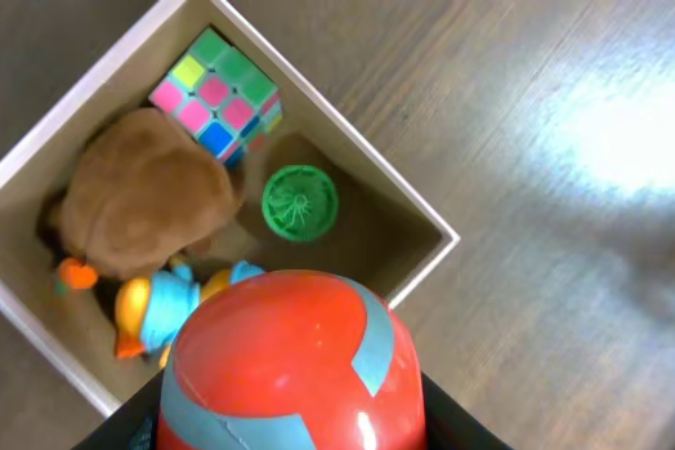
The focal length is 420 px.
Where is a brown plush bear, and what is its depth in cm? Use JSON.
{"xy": [153, 194], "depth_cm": 22.6}
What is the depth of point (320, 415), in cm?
6.3
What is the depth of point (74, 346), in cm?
22.0
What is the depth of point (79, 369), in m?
0.21
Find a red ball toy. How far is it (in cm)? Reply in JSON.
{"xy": [290, 387], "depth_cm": 6.4}
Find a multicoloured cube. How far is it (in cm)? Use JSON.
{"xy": [217, 92], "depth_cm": 24.8}
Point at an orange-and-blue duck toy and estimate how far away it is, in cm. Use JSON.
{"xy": [159, 301], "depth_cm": 25.3}
